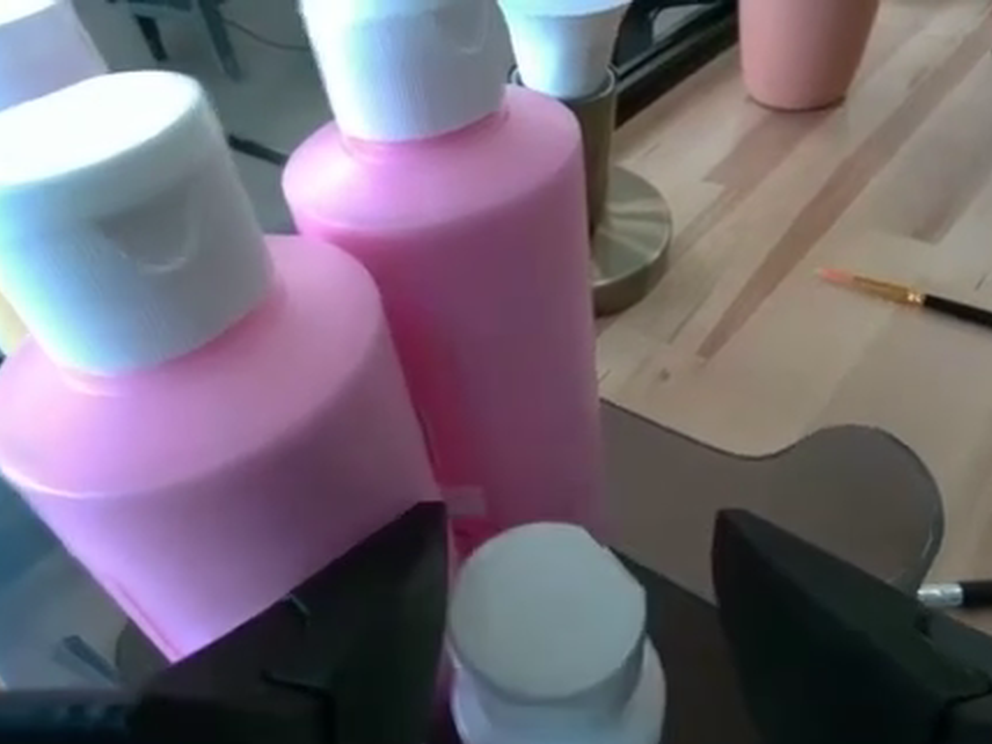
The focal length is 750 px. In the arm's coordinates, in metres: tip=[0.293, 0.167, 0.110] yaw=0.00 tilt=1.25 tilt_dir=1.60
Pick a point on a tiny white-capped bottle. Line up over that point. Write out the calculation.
Tiny white-capped bottle: at (557, 661)
Where the gripper would land: (586, 554)
Offset right in the image ≈ -0.004 m
Offset up in the image ≈ -0.021 m
Image right, in the arm's axes = (cos(yaw), sin(yaw)) = (cos(0.00), sin(0.00)) = (1.000, 0.000)
Image up, in the arm's axes = (-sin(yaw), cos(yaw)) = (0.000, 1.000)
Move = offset right × image right + offset up × image up = -0.004 × (1.000, 0.000) + (-0.021) × (0.000, 1.000) = (-0.004, -0.021) m
New position = tip + move = (0.293, 0.167) + (-0.004, -0.021) = (0.289, 0.146) m
Length of the move = √((-0.004)² + (-0.021)²) = 0.021 m
Lined up to begin with (within 0.02 m)? 0.021 ≥ 0.02, so no
